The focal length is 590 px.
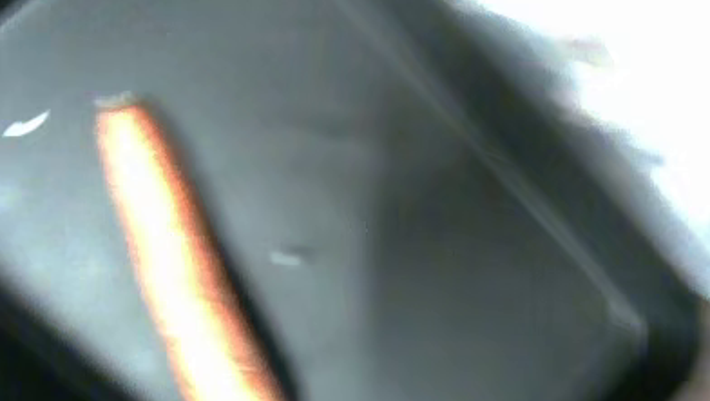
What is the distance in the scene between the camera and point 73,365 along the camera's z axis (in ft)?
0.68

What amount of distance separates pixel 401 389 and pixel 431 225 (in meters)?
0.06

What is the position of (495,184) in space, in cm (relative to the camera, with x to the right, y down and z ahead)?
(5.5, -0.6, 22.9)

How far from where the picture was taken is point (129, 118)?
210mm

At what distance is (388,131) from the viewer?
0.735 ft

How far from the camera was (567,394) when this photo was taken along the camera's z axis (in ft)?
0.76

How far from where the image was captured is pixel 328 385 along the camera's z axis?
21.9 centimetres

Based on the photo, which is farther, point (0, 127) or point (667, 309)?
point (667, 309)

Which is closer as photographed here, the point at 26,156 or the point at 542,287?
the point at 26,156

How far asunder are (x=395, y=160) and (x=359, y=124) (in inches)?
0.75

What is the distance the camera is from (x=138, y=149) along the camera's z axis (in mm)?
209

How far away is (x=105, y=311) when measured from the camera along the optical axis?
0.21 m

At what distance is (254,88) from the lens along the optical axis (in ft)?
0.71

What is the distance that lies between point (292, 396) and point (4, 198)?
0.12 metres

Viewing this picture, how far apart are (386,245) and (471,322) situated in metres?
0.05

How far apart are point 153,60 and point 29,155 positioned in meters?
0.05

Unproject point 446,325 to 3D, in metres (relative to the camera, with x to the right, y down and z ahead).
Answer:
(0.036, 0.049, 0.225)

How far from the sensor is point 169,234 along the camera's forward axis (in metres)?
0.21

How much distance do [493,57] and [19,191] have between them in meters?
0.17

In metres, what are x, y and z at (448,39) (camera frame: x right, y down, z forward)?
(0.035, -0.060, 0.222)
